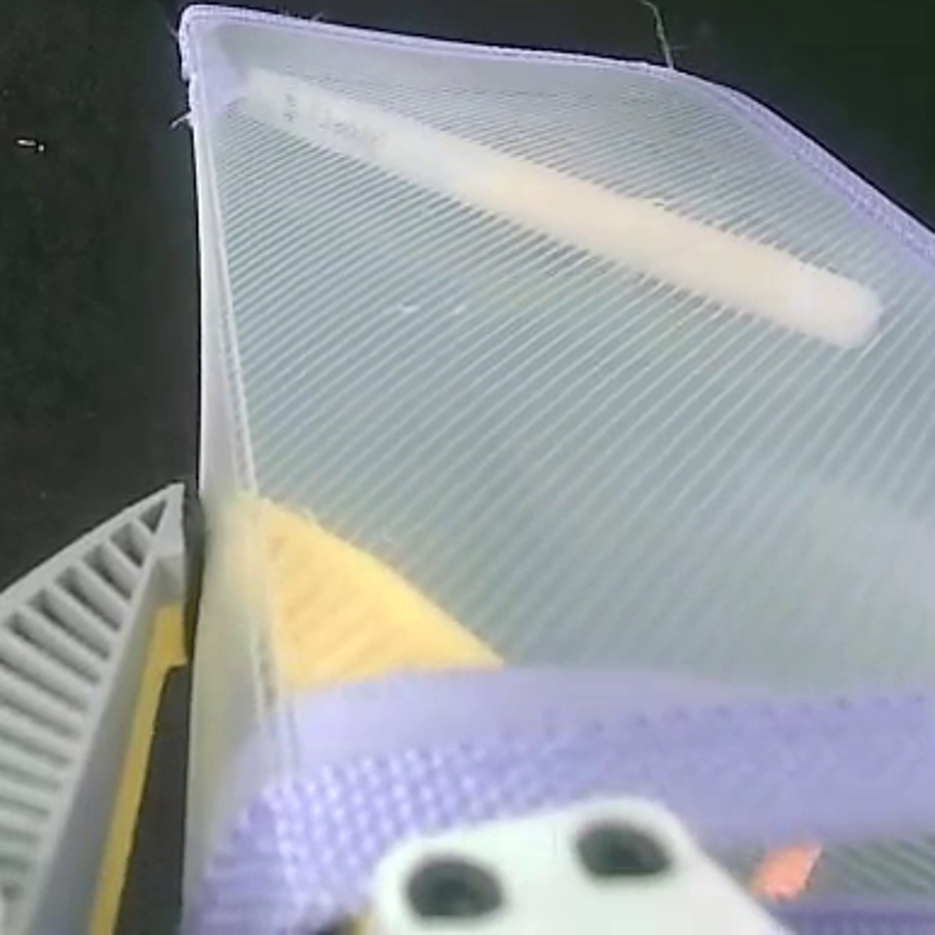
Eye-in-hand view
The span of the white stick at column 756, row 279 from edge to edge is 1.3 cm.
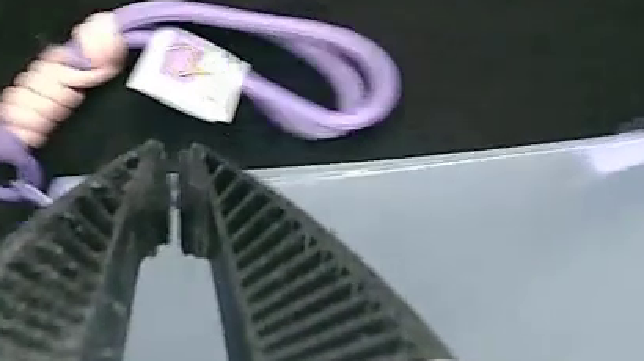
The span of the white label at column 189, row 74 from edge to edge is 2.4 cm.
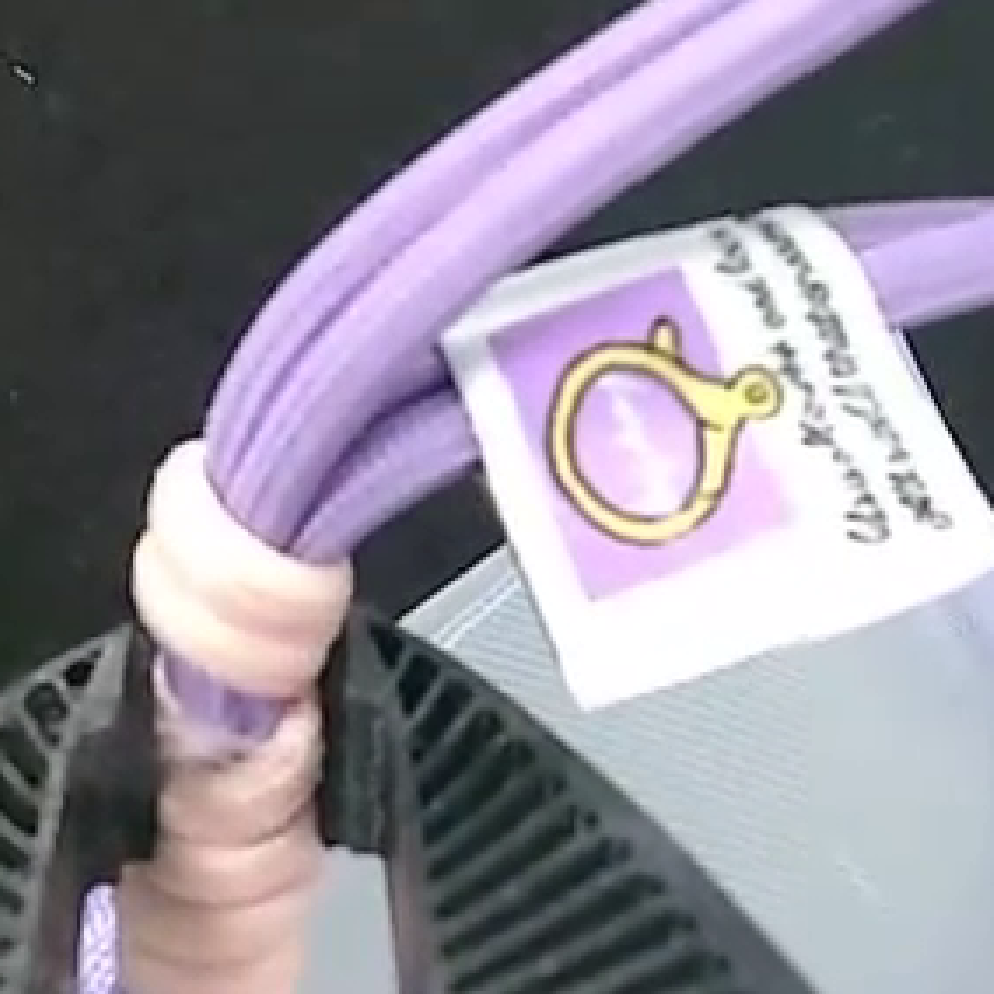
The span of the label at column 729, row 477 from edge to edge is 3.0 cm.
